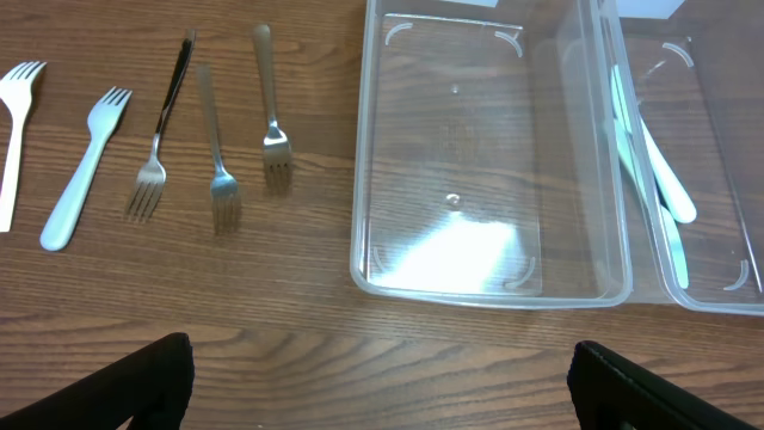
If I drag the pale fork at (277, 147) straight away from the metal fork at (152, 174), which way does it move in the image, right or left?
Right
With y growing downward, would a filter keeping objects whose y is greater than the y of the metal handle at (260, 34) keep the pale fork at (277, 147)?
Yes
If my eyes are on the metal fork at (152, 174) and I'm where the camera is, should I glance right or left to spot the pale fork at (277, 147)?
Right
